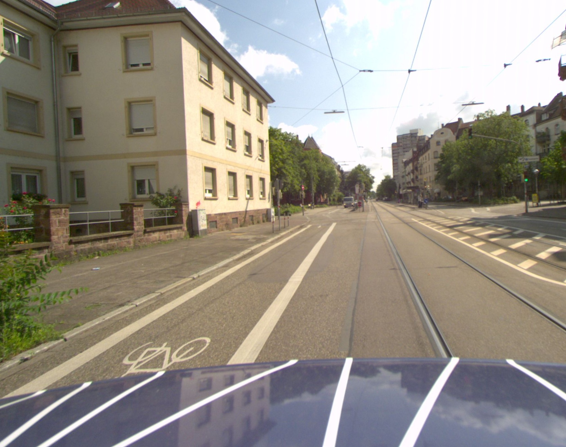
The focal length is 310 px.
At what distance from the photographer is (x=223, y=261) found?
1016 centimetres

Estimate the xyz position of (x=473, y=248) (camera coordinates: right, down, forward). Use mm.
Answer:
(5784, 796, 8544)

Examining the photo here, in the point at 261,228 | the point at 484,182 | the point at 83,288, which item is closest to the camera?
the point at 83,288

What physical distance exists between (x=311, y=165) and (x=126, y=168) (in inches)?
1984

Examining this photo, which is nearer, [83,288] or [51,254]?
[83,288]

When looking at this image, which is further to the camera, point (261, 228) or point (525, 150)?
point (525, 150)

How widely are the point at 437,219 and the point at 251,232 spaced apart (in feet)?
40.9

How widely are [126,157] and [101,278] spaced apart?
9.07 m

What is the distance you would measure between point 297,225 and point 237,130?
761cm

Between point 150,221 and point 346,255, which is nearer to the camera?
point 346,255

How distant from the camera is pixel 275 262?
9.27 m

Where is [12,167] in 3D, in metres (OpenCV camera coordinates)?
(-10.45, -2.35, 15.08)

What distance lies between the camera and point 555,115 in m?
49.5

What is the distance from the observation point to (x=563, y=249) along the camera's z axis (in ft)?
24.0

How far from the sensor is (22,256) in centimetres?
897

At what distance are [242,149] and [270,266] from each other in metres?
14.2

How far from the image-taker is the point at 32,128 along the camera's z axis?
628 inches

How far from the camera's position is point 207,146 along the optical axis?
56.3ft

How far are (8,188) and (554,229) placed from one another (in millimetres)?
22128

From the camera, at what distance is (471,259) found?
7.22 metres

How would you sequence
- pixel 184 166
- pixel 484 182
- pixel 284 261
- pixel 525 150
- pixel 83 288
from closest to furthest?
pixel 83 288
pixel 284 261
pixel 184 166
pixel 525 150
pixel 484 182

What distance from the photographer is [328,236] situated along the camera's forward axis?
14278 mm

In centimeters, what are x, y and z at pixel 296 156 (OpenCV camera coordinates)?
(291, -1192, 5530)
